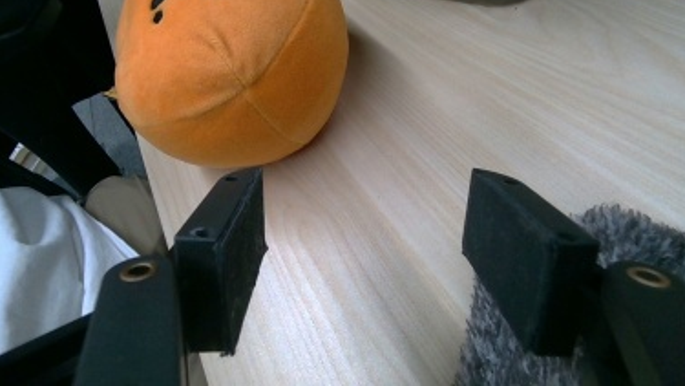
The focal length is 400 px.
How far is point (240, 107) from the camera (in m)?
0.16
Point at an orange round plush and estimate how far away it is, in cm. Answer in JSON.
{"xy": [231, 46], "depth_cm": 15.2}
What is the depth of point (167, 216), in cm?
23.2
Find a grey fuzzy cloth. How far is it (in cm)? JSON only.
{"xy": [638, 240], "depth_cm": 9.3}
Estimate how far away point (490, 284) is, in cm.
9.0
